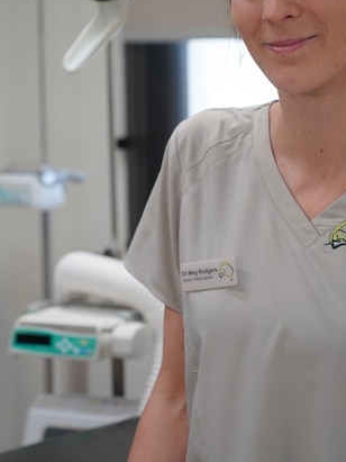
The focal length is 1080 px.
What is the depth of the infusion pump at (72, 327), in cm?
226.4
